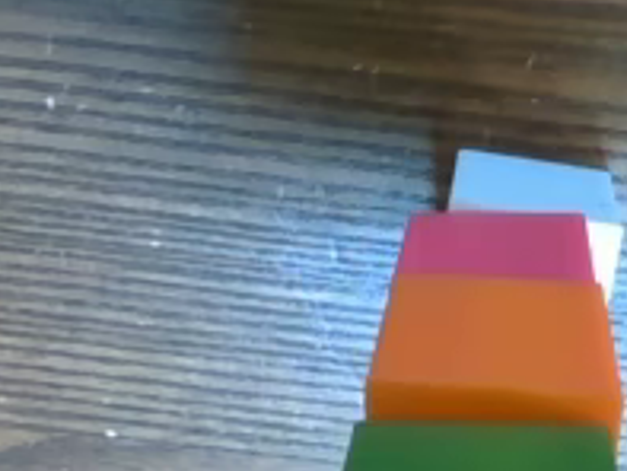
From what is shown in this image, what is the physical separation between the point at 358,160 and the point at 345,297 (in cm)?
2.6

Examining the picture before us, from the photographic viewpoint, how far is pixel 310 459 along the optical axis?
0.202 metres

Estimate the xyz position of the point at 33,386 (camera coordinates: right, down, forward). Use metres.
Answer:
(-0.052, 0.029, 0.206)

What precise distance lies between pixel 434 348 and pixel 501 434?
1.5cm

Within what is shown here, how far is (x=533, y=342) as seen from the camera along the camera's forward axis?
112 millimetres

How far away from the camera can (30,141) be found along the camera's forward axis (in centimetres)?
18.9

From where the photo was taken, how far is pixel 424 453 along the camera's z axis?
97mm

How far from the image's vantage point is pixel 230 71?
178 millimetres

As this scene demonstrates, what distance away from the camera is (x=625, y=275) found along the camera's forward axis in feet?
0.582

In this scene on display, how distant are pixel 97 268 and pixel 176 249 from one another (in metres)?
0.015

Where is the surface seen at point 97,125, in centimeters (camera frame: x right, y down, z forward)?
(-3.6, -1.9, 18.5)

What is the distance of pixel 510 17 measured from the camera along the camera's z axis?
166 millimetres

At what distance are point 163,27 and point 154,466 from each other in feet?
0.280

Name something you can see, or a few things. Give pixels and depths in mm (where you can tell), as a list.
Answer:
- pink cube (504,249): 133 mm
- orange cube (498,351): 110 mm
- pale whitish-blue cube (539,192)

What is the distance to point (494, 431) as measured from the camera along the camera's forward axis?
3.90 inches
